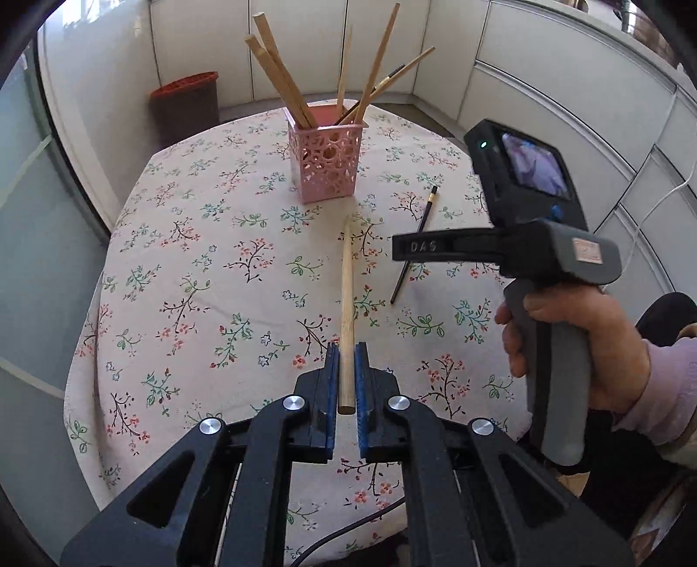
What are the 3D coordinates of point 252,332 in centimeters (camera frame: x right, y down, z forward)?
(-8.3, 4.1, 22.0)

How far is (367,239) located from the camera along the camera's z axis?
288 mm

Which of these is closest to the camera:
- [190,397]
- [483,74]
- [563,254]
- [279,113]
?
[563,254]

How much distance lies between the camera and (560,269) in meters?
0.086

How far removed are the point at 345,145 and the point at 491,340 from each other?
24.9 centimetres

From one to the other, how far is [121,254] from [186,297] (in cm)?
14.1

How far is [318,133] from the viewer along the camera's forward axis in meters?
0.237

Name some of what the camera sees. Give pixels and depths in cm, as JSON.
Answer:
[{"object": "wooden chopstick", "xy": [347, 305], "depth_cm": 14.7}, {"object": "pink perforated holder", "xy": [327, 159], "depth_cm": 26.9}]

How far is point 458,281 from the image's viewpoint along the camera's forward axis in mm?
267

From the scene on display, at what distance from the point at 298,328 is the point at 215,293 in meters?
0.091

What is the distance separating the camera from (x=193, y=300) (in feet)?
0.756

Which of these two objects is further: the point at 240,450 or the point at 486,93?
the point at 486,93

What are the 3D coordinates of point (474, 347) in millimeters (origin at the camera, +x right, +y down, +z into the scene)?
(118, 58, 228)

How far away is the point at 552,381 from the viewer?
106 mm

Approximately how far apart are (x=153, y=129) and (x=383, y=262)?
3.309 ft

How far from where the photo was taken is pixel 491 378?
0.212 metres

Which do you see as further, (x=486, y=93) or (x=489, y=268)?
(x=486, y=93)

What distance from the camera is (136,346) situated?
0.197m
